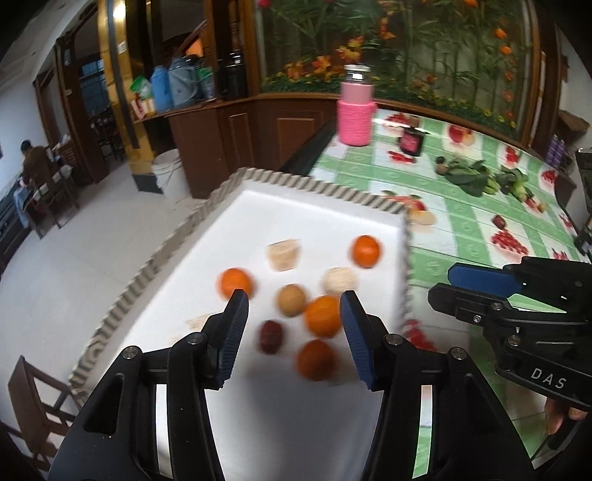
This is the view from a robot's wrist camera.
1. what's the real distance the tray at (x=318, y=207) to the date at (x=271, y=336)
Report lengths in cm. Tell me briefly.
approx 17.9 cm
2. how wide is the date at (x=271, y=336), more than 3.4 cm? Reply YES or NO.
NO.
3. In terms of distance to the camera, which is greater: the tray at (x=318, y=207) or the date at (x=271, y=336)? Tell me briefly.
The tray is deeper.
